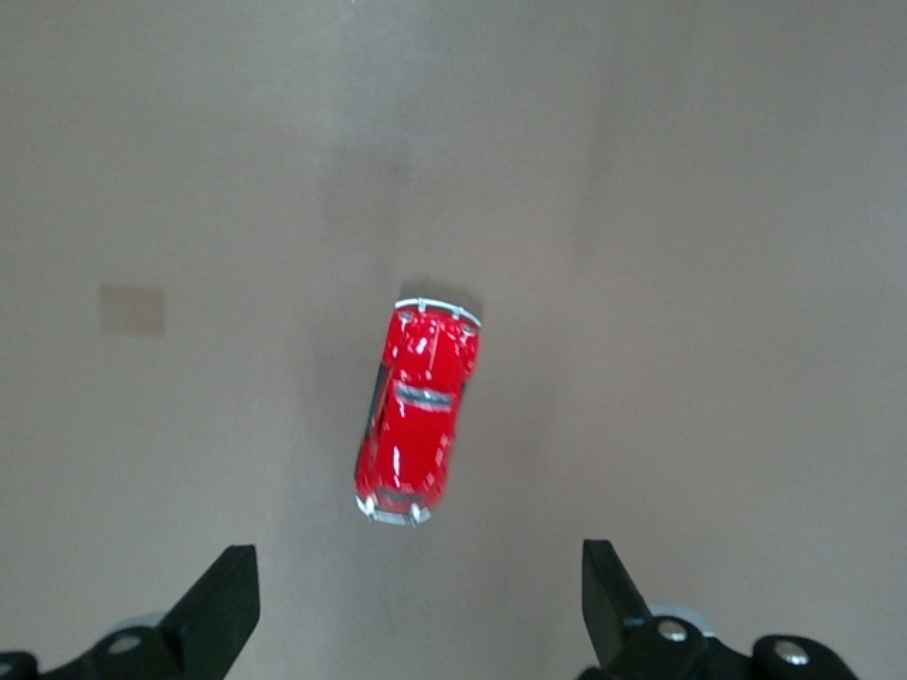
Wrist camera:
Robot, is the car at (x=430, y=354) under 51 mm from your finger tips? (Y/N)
N

